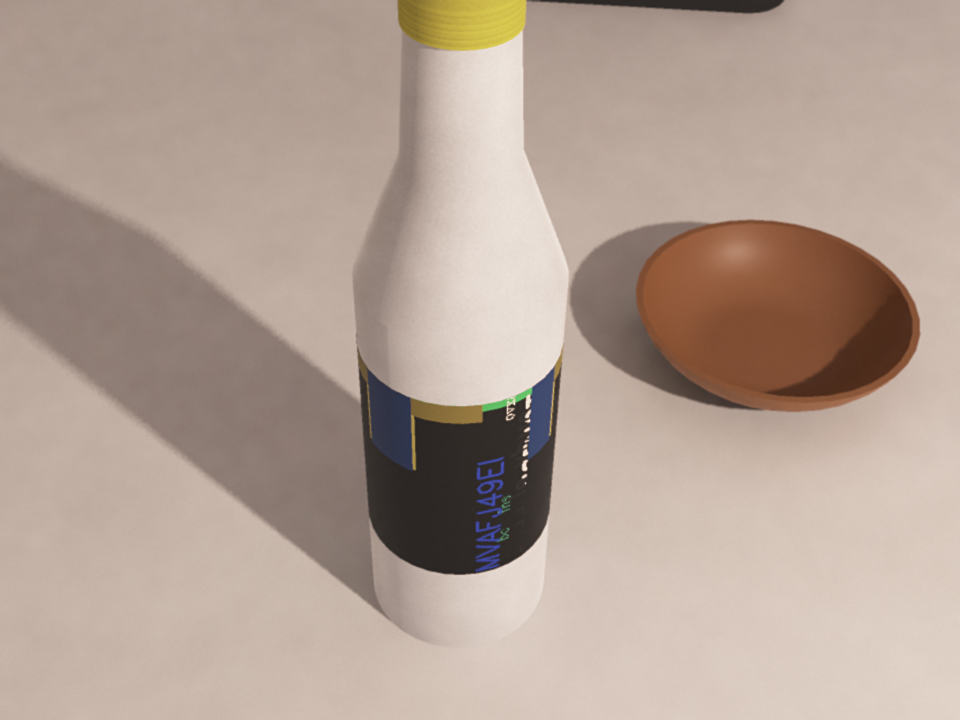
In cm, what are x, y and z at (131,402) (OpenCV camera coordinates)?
(-14.0, 1.7, 49.8)

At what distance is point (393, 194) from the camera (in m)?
0.317

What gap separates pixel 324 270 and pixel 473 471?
22.8 cm

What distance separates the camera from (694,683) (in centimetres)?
40.7

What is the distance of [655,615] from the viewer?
1.400 feet

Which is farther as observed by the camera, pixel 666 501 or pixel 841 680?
pixel 666 501

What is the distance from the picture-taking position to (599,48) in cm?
71.3

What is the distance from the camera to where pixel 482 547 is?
0.381 m

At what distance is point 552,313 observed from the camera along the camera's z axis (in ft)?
1.091

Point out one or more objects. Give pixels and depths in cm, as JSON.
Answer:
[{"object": "bowl", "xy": [777, 314], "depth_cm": 53.8}]

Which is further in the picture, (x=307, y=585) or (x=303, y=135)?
(x=303, y=135)

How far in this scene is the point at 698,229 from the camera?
0.542 m

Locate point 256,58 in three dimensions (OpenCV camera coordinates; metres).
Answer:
(-0.126, -0.170, 0.699)

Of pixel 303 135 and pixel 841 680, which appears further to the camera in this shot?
pixel 303 135

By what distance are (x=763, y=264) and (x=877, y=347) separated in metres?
0.066

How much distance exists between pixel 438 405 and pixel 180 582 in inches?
5.87

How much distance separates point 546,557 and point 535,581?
29 millimetres

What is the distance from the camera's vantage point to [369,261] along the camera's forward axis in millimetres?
329
